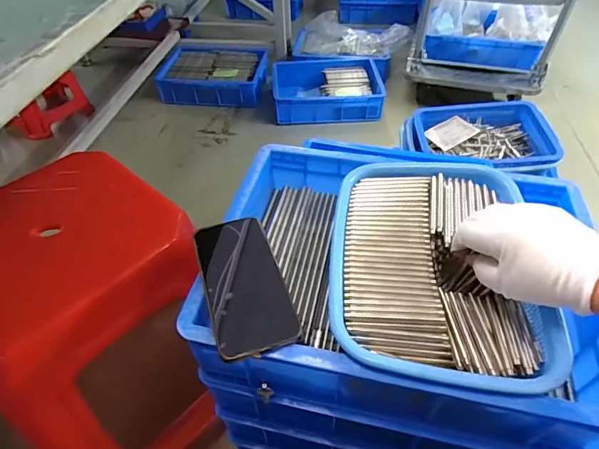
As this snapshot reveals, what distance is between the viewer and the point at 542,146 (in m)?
0.985

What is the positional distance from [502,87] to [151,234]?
1335 millimetres

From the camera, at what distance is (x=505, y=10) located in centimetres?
142.2

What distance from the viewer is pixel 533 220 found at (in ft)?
1.226

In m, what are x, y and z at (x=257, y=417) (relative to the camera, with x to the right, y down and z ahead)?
(-0.052, 0.238, 0.508)

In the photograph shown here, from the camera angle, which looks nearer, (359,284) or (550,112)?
(359,284)

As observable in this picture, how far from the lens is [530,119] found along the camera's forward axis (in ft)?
3.367

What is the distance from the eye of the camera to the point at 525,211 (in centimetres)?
39.0

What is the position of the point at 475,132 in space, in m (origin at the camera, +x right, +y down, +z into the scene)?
(0.441, -0.231, 1.031)

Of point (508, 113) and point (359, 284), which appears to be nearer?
point (359, 284)

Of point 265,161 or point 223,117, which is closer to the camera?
point 265,161

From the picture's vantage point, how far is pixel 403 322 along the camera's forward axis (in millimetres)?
390

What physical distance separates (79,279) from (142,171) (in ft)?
2.861

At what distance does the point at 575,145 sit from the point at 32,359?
1.580 meters

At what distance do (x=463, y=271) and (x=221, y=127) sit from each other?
126.6 centimetres

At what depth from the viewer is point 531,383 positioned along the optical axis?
0.338 metres

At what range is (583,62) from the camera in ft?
5.572

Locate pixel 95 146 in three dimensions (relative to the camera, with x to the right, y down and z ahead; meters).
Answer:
(-0.710, -0.271, 1.432)

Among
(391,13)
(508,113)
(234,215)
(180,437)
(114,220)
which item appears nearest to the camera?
(234,215)

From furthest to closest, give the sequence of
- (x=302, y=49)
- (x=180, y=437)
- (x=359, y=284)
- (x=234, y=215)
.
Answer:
(x=302, y=49), (x=180, y=437), (x=234, y=215), (x=359, y=284)

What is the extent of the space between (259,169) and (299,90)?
3.909ft

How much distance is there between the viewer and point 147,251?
0.516 m

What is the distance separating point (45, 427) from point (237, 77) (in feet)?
4.651
